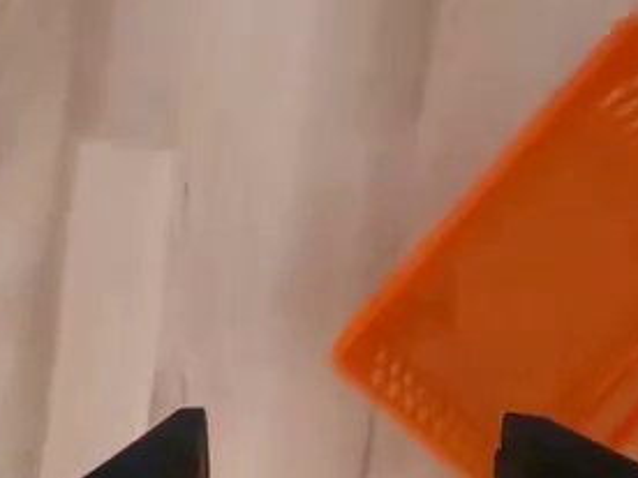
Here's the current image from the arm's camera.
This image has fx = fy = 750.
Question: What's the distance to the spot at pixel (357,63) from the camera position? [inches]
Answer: I'd say 12.0 inches.

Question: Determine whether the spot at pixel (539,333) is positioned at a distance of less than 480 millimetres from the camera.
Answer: yep

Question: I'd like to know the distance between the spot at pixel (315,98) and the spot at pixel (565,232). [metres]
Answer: About 0.113 metres apart.

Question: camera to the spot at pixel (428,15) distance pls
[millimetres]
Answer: About 304 millimetres from the camera.

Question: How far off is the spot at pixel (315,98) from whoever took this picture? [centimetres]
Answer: It's about 30.4 centimetres away.

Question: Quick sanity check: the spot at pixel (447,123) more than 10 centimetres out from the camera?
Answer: yep

